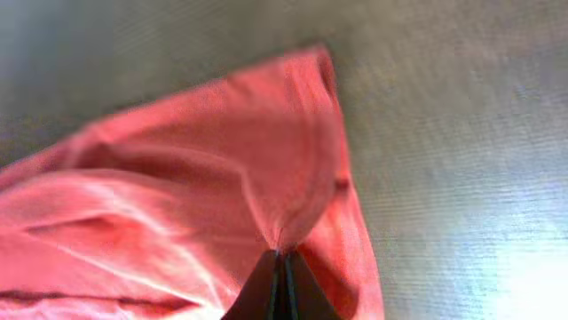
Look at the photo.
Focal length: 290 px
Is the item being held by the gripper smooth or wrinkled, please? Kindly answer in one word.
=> Wrinkled
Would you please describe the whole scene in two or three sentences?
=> A pinkish-red cloth lies in loose folds on a dark greyish surface, filling much of the left and centre of the view. The dark tips of a gripper reach in from the bottom edge and meet at the cloth. The image is somewhat blurry, and a bright glare shows on the surface at the lower right.
From this vantage point, how far off is the cloth at pixel 204,196? Give it in inches. A rough figure will do.
=> 7
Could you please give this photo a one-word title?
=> Cloth
